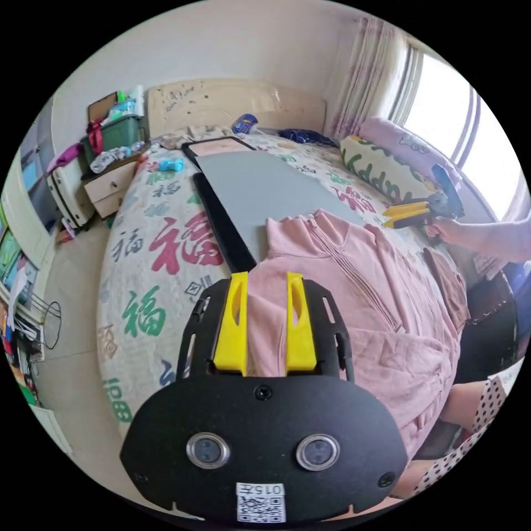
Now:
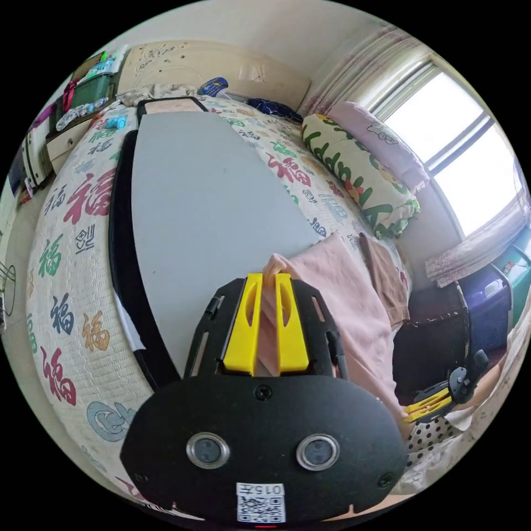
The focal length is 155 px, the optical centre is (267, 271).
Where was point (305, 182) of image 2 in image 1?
[371, 209]
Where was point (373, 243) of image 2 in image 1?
[434, 254]
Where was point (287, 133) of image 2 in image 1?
[329, 160]
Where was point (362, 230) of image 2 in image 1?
[423, 244]
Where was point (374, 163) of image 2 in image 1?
[415, 175]
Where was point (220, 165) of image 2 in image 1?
[307, 205]
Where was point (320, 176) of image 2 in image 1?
[375, 199]
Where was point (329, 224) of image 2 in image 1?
[403, 246]
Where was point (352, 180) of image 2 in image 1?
[402, 196]
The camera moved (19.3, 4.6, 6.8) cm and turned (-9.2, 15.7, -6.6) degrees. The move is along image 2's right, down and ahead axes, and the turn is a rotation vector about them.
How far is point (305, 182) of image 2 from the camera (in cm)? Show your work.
Same point in image 1: (371, 209)
Lens distortion: too large to triangulate
Depth ≈ 63.5 cm
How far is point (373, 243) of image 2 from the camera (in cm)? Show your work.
Same point in image 1: (434, 254)
Lens distortion: too large to triangulate
Depth ≈ 68.2 cm
